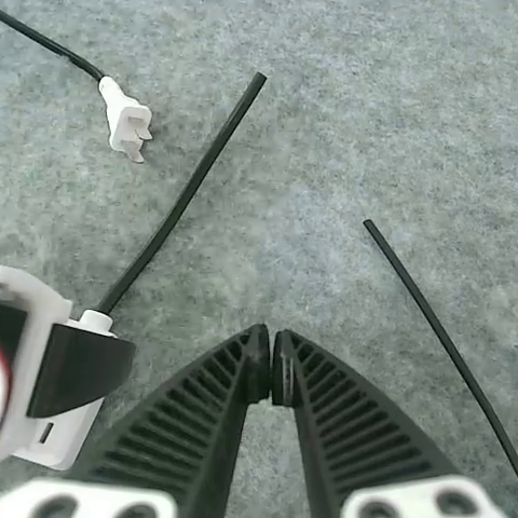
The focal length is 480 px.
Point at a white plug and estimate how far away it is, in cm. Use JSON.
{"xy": [128, 118], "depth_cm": 22.2}
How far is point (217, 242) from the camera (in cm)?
22.3
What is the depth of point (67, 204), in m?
0.22
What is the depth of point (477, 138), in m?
0.27
